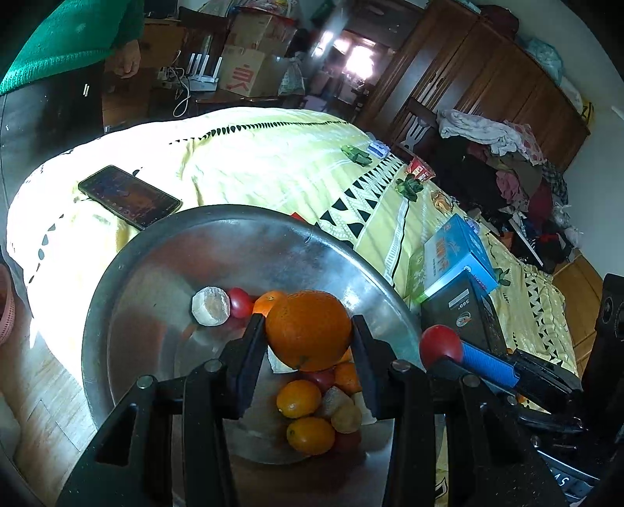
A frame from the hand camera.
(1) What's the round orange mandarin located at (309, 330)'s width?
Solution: 3.8 centimetres
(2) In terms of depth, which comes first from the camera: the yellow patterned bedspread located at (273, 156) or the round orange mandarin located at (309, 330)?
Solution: The round orange mandarin
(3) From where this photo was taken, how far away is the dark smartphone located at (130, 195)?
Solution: 23.8 centimetres
